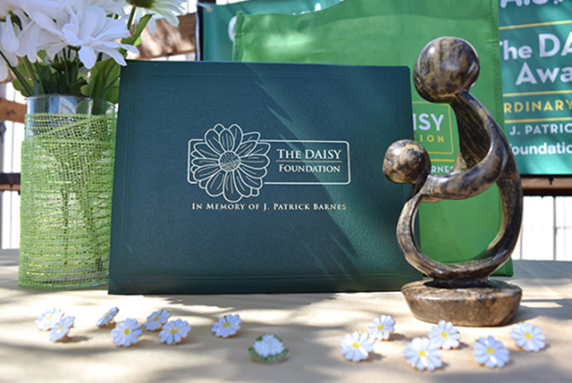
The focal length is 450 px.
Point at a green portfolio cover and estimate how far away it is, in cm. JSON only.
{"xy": [256, 179], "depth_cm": 49.9}
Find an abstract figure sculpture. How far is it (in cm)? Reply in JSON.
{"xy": [461, 182], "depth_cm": 37.1}
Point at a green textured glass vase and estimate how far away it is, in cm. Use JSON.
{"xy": [66, 193], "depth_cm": 49.0}
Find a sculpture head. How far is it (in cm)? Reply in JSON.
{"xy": [445, 69], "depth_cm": 37.0}
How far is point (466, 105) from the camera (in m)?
0.391
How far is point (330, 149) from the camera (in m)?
0.512
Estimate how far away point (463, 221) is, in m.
0.570
